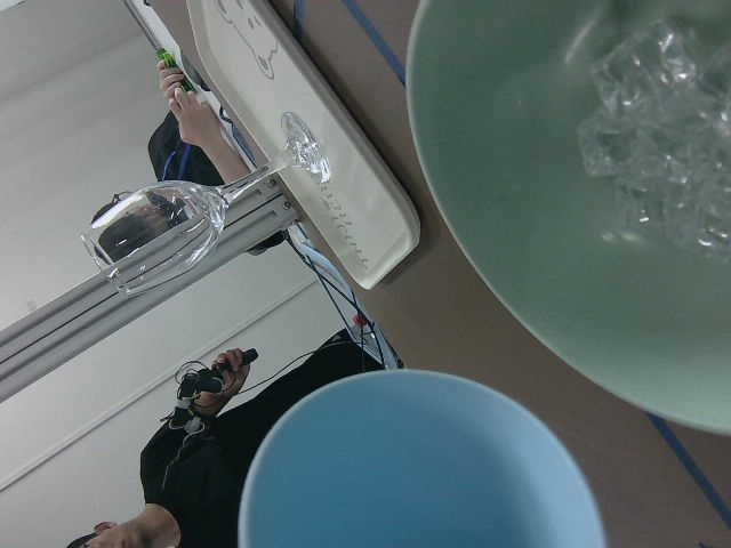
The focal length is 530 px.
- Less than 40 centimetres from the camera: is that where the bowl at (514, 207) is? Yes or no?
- yes
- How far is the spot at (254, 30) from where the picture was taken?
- 41.7 centimetres
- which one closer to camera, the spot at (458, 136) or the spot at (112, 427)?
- the spot at (458, 136)
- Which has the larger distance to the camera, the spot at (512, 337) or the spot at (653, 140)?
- the spot at (512, 337)
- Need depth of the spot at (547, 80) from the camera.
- 17.5 centimetres
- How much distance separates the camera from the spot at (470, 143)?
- 18.7 centimetres
